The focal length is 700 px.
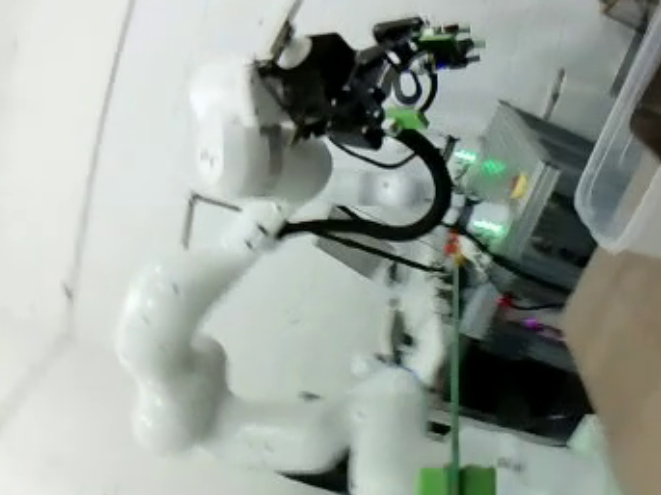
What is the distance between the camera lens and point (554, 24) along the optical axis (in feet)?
9.243

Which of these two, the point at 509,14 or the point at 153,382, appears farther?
the point at 509,14

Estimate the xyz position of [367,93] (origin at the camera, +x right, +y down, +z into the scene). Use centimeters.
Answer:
(3.3, -15.2, 67.3)

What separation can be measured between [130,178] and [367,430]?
2.567 meters

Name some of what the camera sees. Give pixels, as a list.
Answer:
- PCB (457,357)

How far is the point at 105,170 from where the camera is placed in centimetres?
323.1

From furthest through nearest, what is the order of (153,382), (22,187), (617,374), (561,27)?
1. (22,187)
2. (561,27)
3. (153,382)
4. (617,374)

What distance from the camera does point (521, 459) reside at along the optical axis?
3.100 feet

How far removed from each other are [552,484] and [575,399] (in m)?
1.786

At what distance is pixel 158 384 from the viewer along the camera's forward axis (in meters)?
0.927

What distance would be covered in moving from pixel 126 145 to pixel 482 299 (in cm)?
196.6

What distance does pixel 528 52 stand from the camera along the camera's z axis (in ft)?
9.432

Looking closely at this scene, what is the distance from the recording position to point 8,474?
8.788 ft

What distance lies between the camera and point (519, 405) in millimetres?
2634

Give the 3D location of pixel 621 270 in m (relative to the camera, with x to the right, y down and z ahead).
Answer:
(0.395, 0.027, 0.884)

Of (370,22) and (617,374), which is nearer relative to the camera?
(617,374)

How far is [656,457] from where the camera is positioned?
0.652 m

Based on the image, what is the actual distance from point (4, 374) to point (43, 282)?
0.540 m
